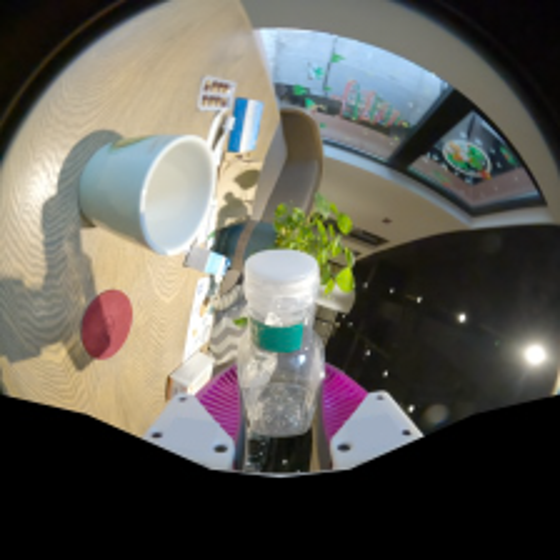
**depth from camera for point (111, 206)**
Depth: 9.9 cm.

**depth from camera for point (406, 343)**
Around 317.3 cm.

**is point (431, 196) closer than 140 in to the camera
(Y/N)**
Y

